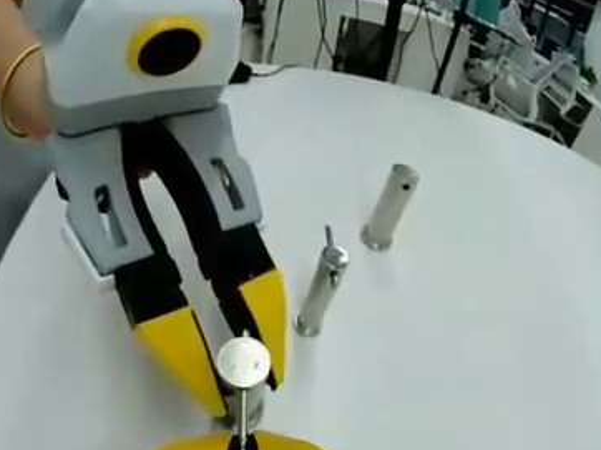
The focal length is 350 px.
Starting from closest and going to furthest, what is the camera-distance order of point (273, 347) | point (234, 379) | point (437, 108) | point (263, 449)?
1. point (263, 449)
2. point (234, 379)
3. point (273, 347)
4. point (437, 108)

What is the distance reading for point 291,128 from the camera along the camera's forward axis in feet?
1.208

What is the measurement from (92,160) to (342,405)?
0.565ft

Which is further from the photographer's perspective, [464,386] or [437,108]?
[437,108]

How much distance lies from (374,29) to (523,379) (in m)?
2.013

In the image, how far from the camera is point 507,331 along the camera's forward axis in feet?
0.766

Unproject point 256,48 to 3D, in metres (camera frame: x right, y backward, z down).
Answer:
(-0.315, -2.815, -1.561)

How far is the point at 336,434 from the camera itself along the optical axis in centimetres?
16.1

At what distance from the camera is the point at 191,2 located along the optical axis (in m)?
0.094

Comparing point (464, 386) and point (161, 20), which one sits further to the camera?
point (464, 386)

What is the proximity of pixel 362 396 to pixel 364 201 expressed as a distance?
167mm

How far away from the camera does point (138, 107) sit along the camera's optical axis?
124mm

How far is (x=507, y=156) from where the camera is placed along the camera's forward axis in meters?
0.459

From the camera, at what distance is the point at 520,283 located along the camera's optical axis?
10.80 inches

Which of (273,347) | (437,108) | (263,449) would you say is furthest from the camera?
(437,108)

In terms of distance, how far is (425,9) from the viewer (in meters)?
1.857

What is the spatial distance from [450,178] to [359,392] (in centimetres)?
27.0

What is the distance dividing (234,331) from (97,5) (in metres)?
0.137

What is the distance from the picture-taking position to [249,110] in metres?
0.385

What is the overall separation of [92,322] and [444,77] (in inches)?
85.32

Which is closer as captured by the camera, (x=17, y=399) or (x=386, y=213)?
(x=17, y=399)

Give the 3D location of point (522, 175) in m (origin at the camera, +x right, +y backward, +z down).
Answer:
(0.321, -0.431, -0.082)

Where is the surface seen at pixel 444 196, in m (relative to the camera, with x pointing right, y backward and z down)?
(0.146, -0.335, -0.032)
